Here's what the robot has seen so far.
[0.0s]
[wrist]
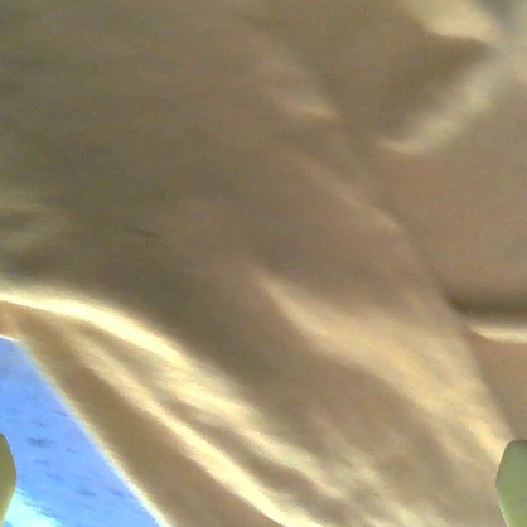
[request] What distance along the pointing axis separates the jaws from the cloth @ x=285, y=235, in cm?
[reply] about 9cm
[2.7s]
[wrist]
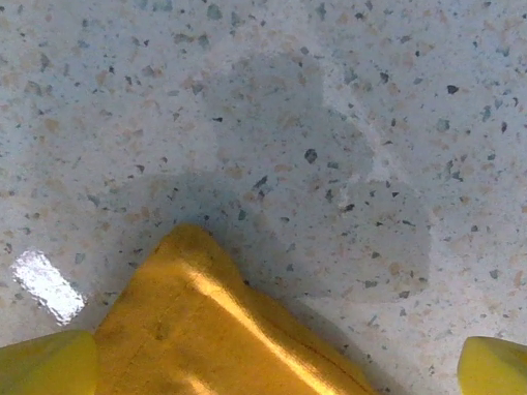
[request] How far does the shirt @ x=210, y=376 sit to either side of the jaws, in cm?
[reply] left by 2cm
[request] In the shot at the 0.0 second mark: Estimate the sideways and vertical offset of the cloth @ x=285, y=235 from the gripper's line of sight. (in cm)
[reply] right by 1cm / up by 1cm
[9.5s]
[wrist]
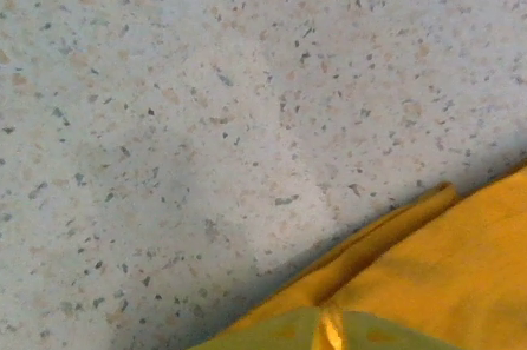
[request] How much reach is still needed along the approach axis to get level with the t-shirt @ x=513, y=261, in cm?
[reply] about 6cm
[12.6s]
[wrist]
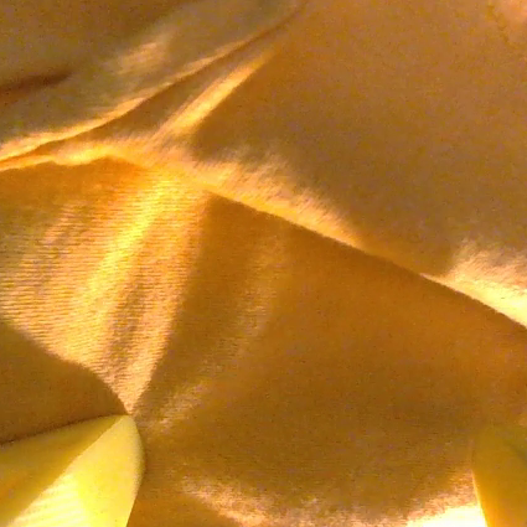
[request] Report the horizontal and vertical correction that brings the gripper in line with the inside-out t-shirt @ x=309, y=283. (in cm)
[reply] right by 0cm / up by 3cm
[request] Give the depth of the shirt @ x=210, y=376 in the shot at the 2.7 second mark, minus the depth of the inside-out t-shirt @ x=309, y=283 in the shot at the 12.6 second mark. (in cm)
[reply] 2cm
